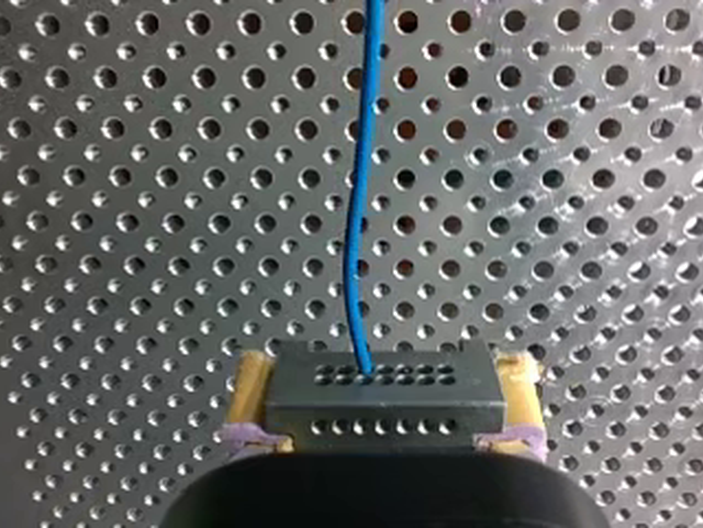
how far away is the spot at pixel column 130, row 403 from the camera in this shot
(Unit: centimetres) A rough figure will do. Around 33cm
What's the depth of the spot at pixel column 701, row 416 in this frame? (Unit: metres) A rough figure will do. Around 0.30m
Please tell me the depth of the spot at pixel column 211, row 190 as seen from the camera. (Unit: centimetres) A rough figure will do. Around 28cm
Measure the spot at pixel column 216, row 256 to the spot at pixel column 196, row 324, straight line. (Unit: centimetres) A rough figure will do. Around 4cm
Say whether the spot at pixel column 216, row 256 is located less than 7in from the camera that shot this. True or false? False
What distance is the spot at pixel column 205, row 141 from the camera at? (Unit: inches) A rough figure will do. Around 11in
